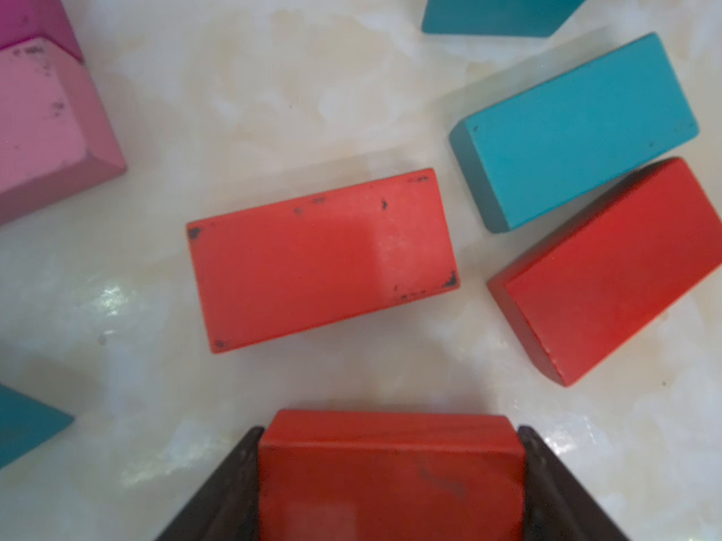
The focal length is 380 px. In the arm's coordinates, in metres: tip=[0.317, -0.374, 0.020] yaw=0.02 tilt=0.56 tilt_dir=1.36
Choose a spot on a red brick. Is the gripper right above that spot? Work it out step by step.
Red brick: at (392, 503)
Spot straight below the gripper: (393, 449)
Offset right in the picture ≈ -0.002 m
Offset up in the picture ≈ -0.004 m
Picture right, in the arm's axes = (cos(yaw), sin(yaw)) = (cos(0.02), sin(0.02)) = (1.000, 0.020)
Picture up, in the arm's axes = (-sin(yaw), cos(yaw)) = (-0.020, 1.000)
Move = offset right × picture right + offset up × picture up = -0.002 × (1.000, 0.020) + (-0.004) × (-0.020, 1.000) = (-0.002, -0.004) m
Goal = tip + move = (0.317, -0.374) + (-0.002, -0.004) = (0.315, -0.378) m
Length of the move = √((-0.002)² + (-0.004)²) = 0.004 m
Lined up (within 0.02 m)? 0.004 < 0.02, so yes
